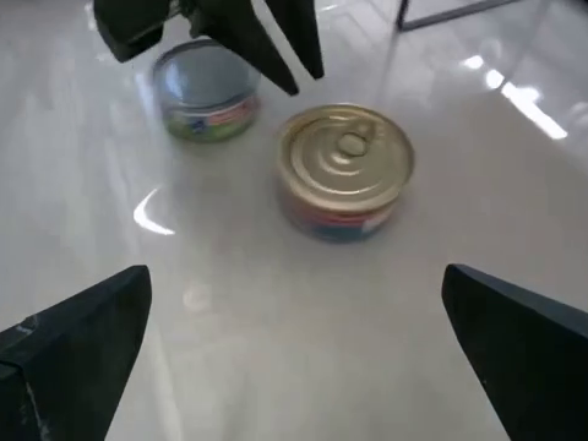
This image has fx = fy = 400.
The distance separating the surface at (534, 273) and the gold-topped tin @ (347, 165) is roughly 13.9 centimeters.
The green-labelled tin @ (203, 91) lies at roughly 29.6 centimeters from the camera.
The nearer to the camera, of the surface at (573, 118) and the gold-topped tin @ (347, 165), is the gold-topped tin @ (347, 165).
